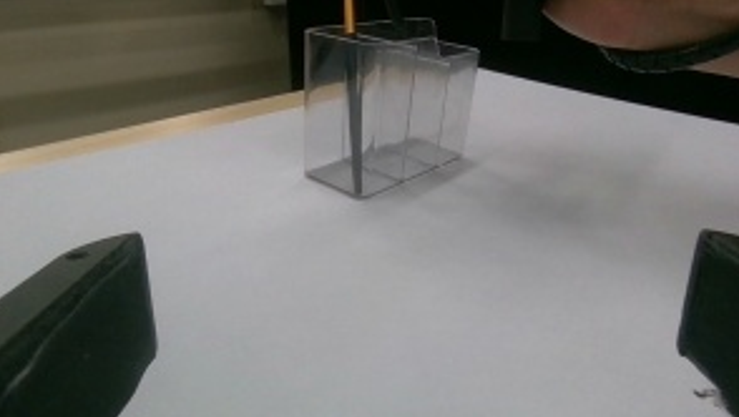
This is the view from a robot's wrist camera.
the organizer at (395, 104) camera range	348 millimetres
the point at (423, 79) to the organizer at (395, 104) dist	29 millimetres
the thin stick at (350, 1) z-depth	371 millimetres
